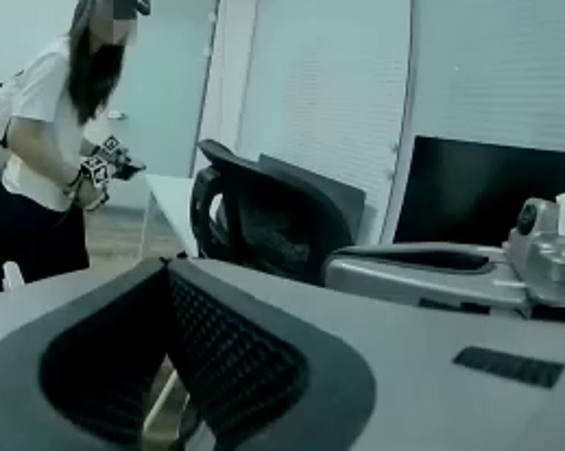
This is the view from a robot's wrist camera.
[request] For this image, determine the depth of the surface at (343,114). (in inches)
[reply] 55 in
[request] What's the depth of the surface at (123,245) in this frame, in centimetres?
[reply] 255 cm
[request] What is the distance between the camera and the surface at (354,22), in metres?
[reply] 1.27 m
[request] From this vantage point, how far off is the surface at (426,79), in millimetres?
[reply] 1055 mm
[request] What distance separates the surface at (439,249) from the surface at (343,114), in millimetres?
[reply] 1278 mm
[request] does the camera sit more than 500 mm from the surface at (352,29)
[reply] yep
